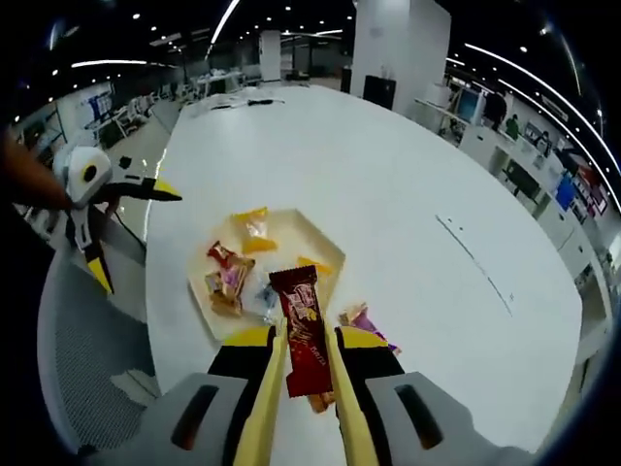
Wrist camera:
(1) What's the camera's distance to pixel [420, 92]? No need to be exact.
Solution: 185cm.
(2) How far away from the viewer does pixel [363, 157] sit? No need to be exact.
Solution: 53cm.
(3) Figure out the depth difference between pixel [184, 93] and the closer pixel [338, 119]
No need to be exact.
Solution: 336cm.
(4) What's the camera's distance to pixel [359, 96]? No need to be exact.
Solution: 251cm.
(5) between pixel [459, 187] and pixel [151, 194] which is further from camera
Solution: Pixel [459, 187].
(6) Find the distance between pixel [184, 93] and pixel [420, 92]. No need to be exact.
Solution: 602cm.
